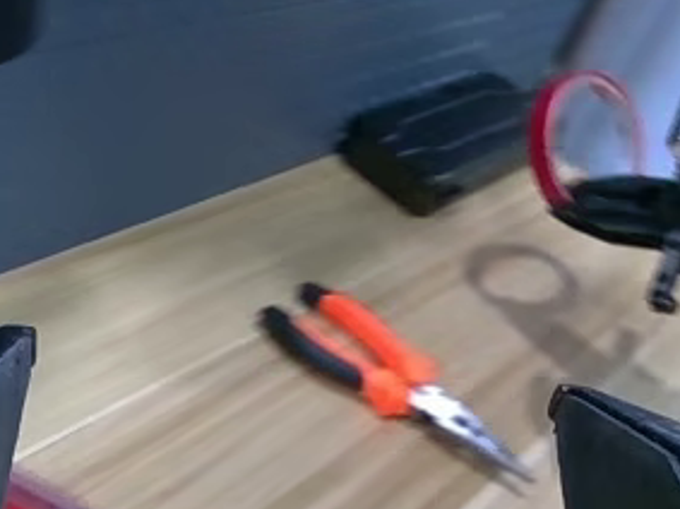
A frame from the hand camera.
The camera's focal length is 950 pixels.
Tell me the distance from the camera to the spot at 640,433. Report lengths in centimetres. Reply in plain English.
The distance between the lens and the spot at 640,433 is 10.7cm.

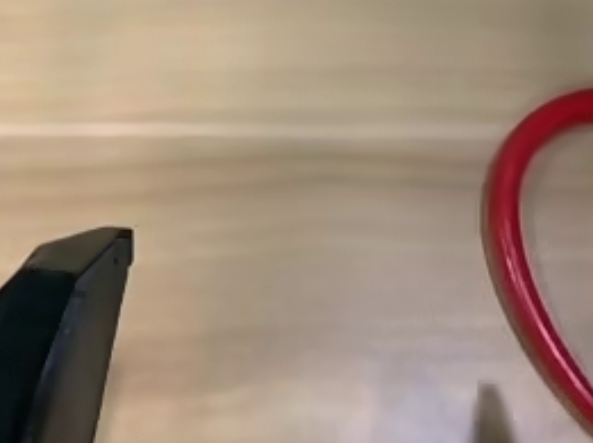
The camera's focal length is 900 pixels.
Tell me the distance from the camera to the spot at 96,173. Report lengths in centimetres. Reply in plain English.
The distance between the lens and the spot at 96,173 is 19.3cm.

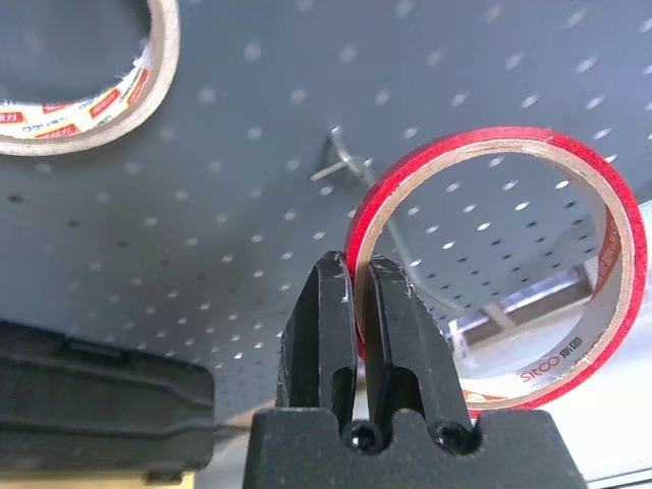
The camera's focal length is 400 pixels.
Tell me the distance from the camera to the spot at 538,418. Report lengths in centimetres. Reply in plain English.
The distance between the lens and the spot at 538,418 is 6.7cm.

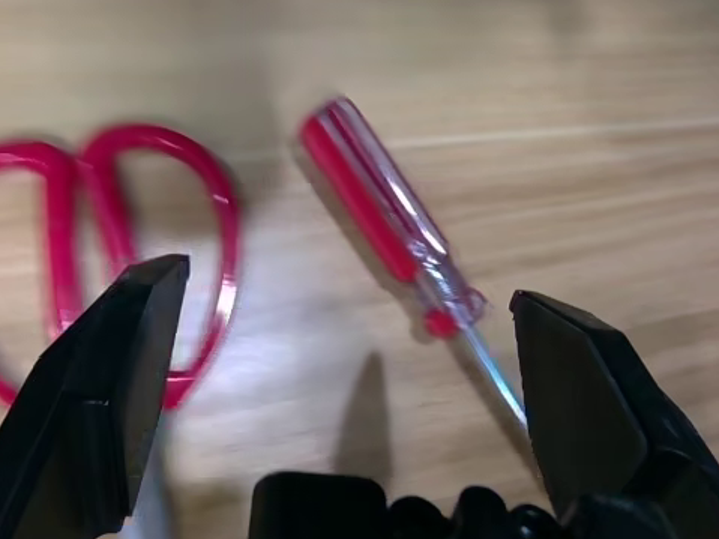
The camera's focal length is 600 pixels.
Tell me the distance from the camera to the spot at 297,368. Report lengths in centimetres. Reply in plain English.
The distance between the lens and the spot at 297,368 is 18.1cm.

